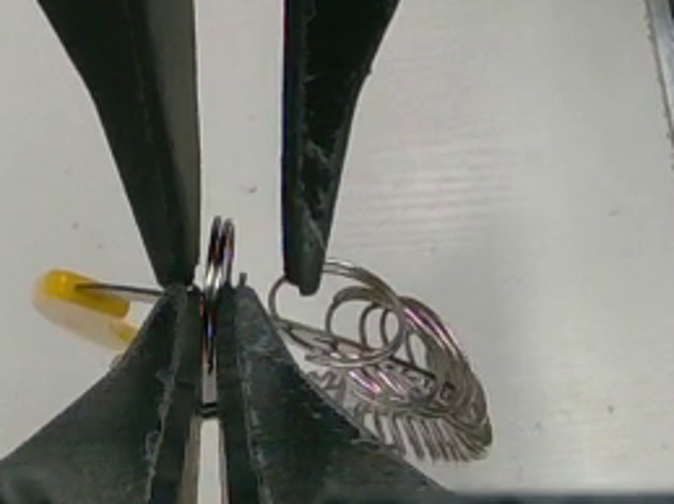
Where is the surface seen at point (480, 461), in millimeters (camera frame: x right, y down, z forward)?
(57, 84, 429)

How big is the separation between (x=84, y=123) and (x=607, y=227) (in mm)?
249

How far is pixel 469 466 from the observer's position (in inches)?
16.90

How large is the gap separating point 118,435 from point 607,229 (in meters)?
0.384

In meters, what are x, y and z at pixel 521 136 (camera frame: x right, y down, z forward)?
(0.081, -0.052, 0.465)

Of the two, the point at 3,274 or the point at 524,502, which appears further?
the point at 3,274

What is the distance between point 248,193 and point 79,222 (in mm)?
83

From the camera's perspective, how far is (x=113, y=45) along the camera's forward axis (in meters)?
0.116

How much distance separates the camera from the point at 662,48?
0.470m

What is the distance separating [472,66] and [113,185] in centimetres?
17.8

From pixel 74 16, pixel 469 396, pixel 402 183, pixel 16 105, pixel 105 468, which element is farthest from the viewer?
pixel 16 105

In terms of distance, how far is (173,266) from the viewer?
0.478 ft

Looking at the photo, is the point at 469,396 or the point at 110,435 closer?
the point at 110,435

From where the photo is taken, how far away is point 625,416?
0.428 meters

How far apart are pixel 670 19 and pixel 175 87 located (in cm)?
38.8

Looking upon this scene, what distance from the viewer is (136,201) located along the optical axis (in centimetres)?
13.6

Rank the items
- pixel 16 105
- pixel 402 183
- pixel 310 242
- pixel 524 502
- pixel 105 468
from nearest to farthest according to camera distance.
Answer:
1. pixel 524 502
2. pixel 105 468
3. pixel 310 242
4. pixel 402 183
5. pixel 16 105

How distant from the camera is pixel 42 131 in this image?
49.6 cm

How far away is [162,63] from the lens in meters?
0.124

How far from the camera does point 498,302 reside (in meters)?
0.446

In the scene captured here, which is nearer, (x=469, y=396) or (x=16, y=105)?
(x=469, y=396)

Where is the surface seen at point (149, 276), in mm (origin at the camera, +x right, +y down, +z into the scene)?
(-87, 11, 469)

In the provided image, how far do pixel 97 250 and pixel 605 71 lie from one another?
0.807 ft
